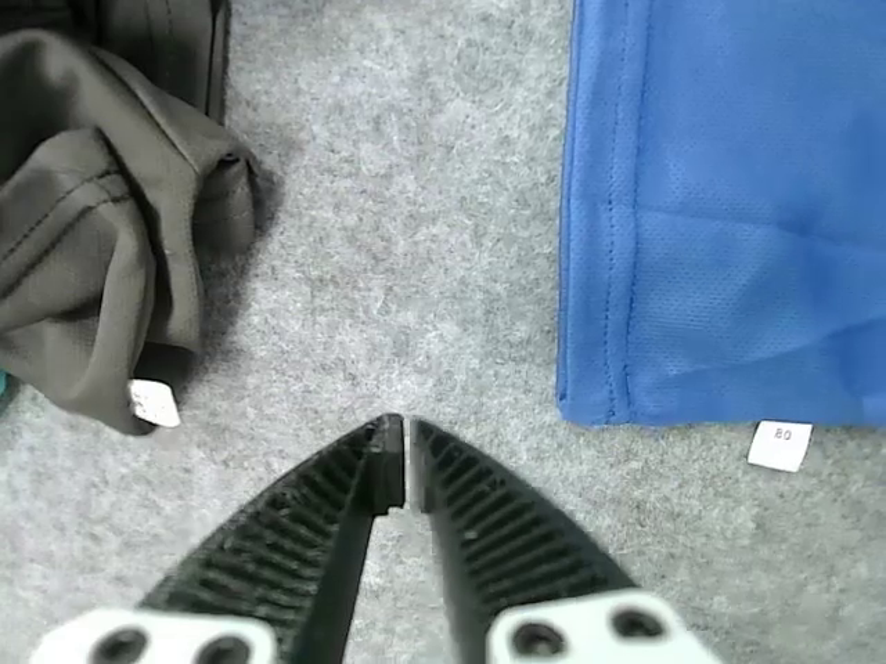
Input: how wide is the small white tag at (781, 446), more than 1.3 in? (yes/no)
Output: no
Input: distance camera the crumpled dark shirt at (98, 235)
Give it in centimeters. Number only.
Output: 16.7
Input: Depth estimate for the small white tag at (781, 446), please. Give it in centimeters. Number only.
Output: 18.7
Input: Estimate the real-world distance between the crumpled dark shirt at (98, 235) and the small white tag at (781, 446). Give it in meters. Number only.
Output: 0.201
